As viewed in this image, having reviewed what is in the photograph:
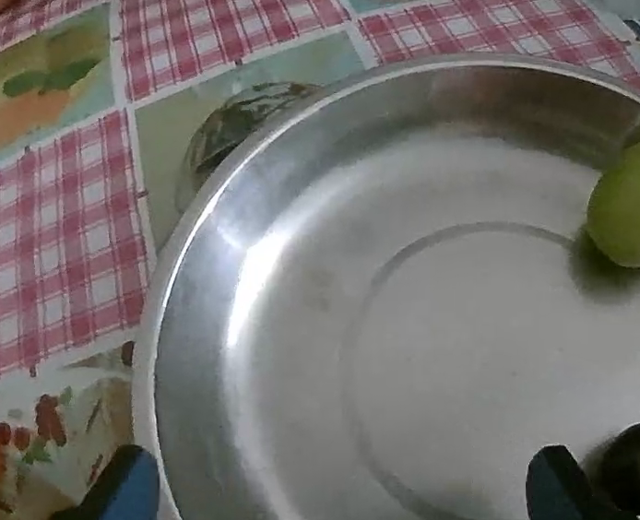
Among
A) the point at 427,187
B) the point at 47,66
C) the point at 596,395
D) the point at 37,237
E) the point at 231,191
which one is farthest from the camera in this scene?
the point at 47,66

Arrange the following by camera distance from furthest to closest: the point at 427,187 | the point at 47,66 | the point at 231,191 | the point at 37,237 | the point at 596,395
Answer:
1. the point at 47,66
2. the point at 37,237
3. the point at 427,187
4. the point at 231,191
5. the point at 596,395

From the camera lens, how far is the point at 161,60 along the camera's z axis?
28.5 centimetres

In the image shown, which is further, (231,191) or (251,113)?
(251,113)

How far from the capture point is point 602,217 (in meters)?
0.180

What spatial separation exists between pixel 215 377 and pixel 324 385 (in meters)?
0.037

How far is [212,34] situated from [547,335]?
0.741 feet

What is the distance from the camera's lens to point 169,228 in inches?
9.16

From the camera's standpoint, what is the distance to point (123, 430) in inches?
7.69

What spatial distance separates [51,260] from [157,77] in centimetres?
11.0

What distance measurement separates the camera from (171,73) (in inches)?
10.95

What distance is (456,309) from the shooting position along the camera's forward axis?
0.196m

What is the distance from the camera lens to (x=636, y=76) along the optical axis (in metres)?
0.232

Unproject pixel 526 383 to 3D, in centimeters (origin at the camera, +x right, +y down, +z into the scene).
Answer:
(7.0, 4.1, 17.9)

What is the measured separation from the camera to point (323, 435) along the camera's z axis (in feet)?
0.597

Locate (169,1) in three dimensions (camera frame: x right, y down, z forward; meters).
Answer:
(-0.093, -0.160, 0.313)

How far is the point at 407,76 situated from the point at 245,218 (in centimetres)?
8.1

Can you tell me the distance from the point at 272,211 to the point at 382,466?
0.099 meters

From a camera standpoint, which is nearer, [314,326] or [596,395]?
[596,395]

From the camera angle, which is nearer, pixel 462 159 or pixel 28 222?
pixel 462 159

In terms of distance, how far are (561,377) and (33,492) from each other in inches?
8.00

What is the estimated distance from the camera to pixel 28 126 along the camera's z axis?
11.15 inches

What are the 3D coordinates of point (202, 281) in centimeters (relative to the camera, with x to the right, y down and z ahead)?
(-4.0, 0.7, 19.1)
